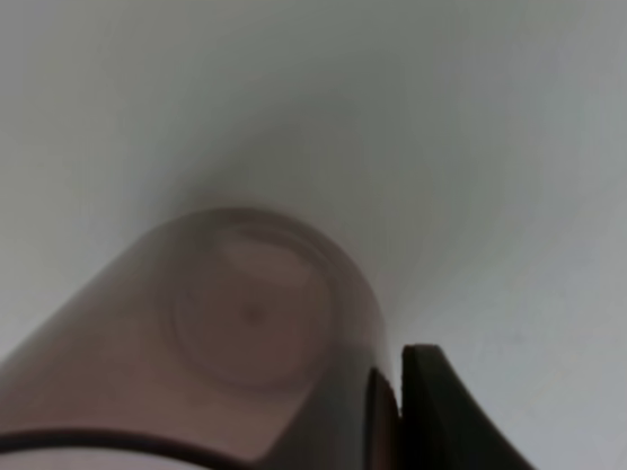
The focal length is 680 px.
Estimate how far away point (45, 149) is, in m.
0.141
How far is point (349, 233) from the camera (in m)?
0.141
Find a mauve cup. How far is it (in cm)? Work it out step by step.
Position in the image: (223, 346)
Opposite edges: (32, 338), (384, 339)
Span in the image = √((384 − 32)² + (339 − 338)²) = 352 px
Actual span ≈ 7.7 cm
Depth = focal length × actual span ÷ span in the image = 680 × 7.7 ÷ 352 = 14.9 cm
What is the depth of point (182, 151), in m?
0.139
